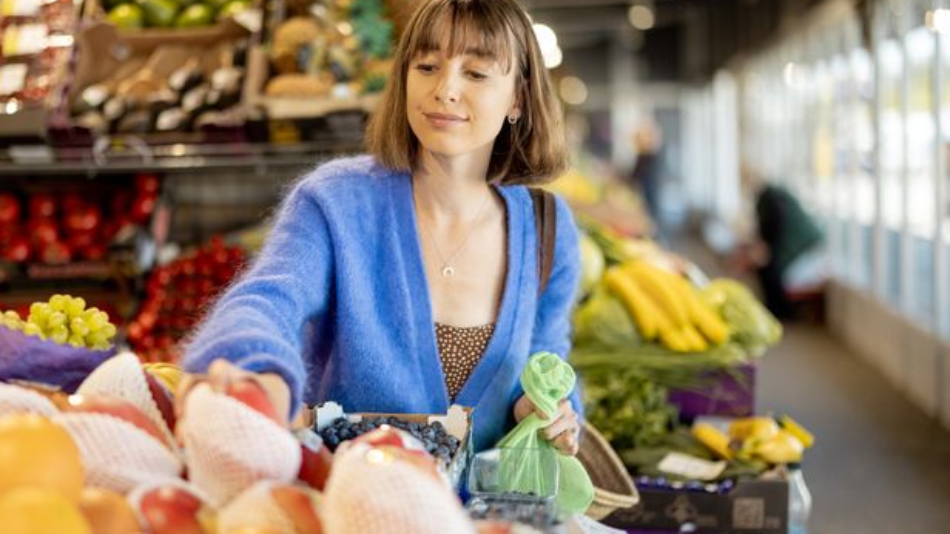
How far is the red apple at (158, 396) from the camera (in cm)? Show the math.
Edges: (145, 368), (173, 429)
True size ≈ 9.2 cm
Size in pixels = √((173 - 145)² + (429 - 368)²) = 67 px
Focal length ≈ 1210 px
Depth = focal length · true size / size in pixels = 1210 · 9.2 / 67 = 166.1 cm
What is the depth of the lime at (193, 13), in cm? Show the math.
Edges: (176, 18), (212, 15)
True size ≈ 13.5 cm
Size in pixels = √((212 - 176)² + (18 - 15)²) = 36 px
Depth = focal length · true size / size in pixels = 1210 · 13.5 / 36 = 453.8 cm
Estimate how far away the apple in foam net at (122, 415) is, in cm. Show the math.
Edges: (66, 401), (168, 437)
True size ≈ 13.3 cm
Size in pixels = √((168 - 66)² + (437 - 401)²) = 108 px
Depth = focal length · true size / size in pixels = 1210 · 13.3 / 108 = 149.0 cm
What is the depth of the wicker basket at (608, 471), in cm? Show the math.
Edges: (584, 423), (621, 510)
True size ≈ 22.2 cm
Size in pixels = √((621 - 584)² + (510 - 423)²) = 95 px
Depth = focal length · true size / size in pixels = 1210 · 22.2 / 95 = 282.8 cm
